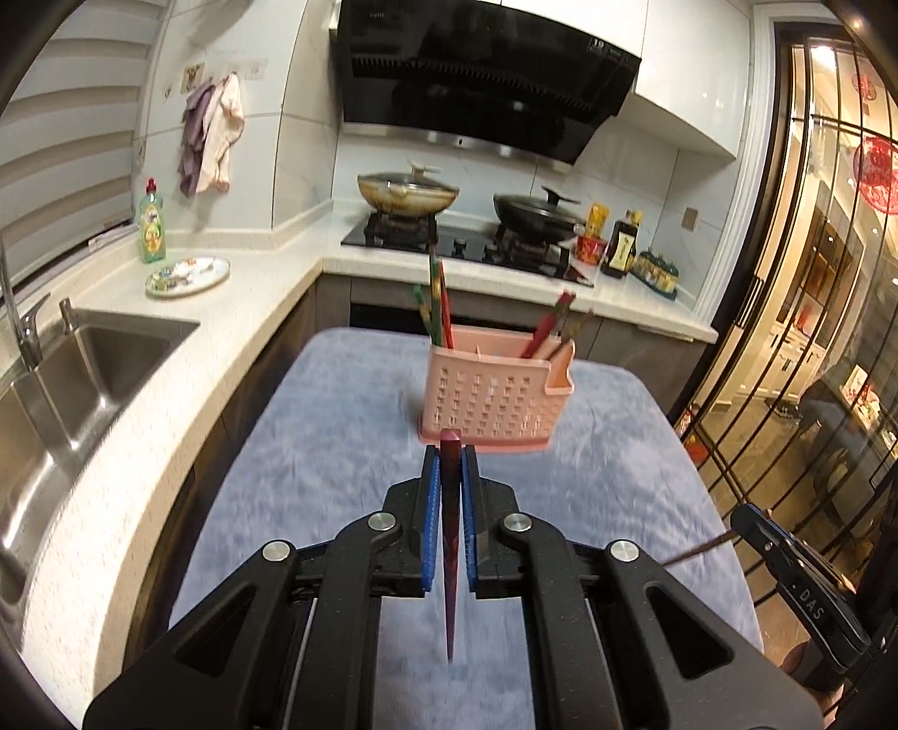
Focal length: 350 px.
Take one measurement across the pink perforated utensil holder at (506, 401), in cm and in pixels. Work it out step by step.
Physical size ≈ 15.8 cm
Edge pixels: (490, 450), (507, 331)
Size in pixels = sqrt((507 - 490)^2 + (450 - 331)^2) = 120 px
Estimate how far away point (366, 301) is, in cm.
87.0
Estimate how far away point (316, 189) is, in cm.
100.9
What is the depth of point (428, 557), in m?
0.068
